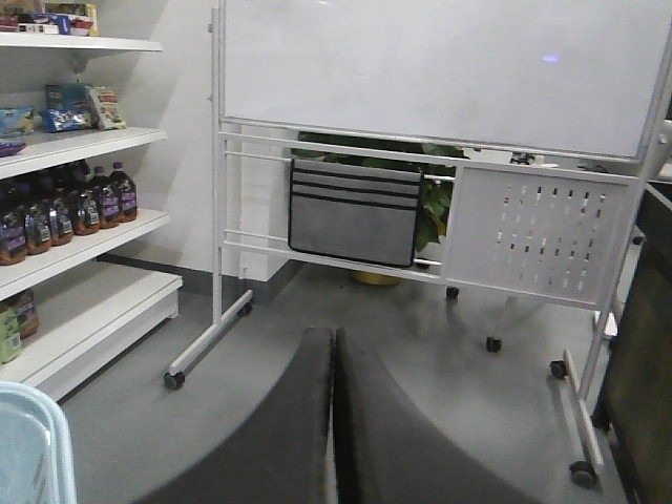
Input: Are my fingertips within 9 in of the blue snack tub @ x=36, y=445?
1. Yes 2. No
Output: 2
